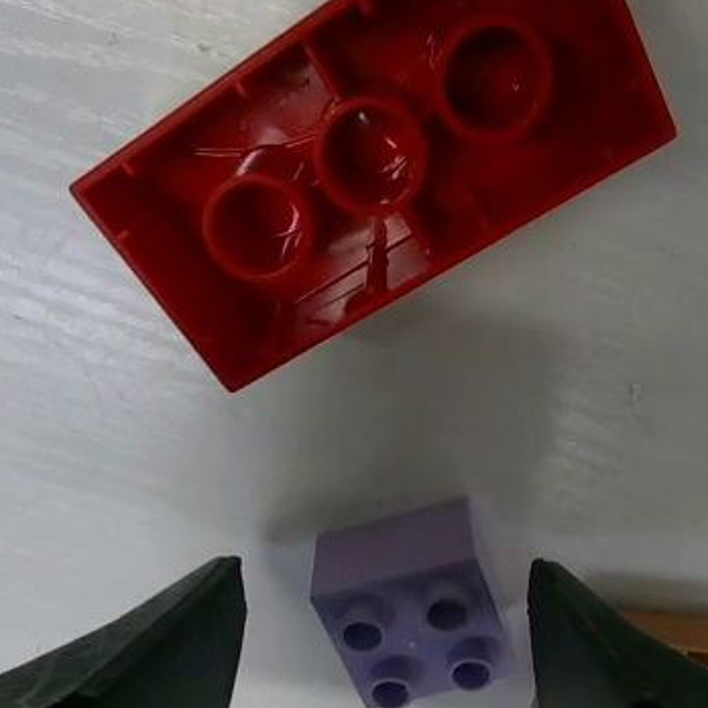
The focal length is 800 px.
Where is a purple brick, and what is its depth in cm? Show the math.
Position in the image: (403, 603)
Endpoints: (381, 522), (431, 694)
Apparent size = √((431 − 381)² + (694 − 522)²) = 179 px
Actual size ≈ 3.4 cm
Distance from the camera = focal length × actual size / apparent size = 800 × 3.4 / 179 = 15.2 cm
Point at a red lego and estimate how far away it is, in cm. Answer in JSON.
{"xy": [403, 127], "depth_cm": 9.1}
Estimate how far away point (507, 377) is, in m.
0.141
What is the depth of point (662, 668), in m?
0.093
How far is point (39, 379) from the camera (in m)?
0.139
